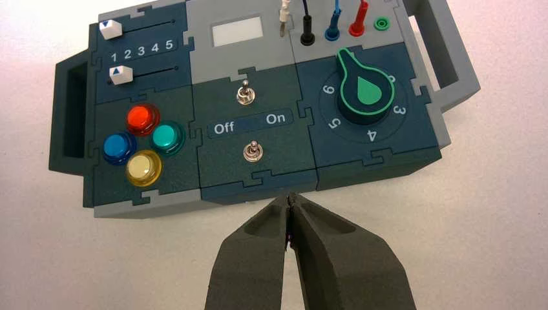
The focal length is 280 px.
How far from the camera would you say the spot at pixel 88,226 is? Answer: About 286 mm.
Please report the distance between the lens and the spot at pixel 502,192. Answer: About 248 mm.
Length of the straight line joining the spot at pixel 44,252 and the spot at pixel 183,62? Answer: About 247 mm.
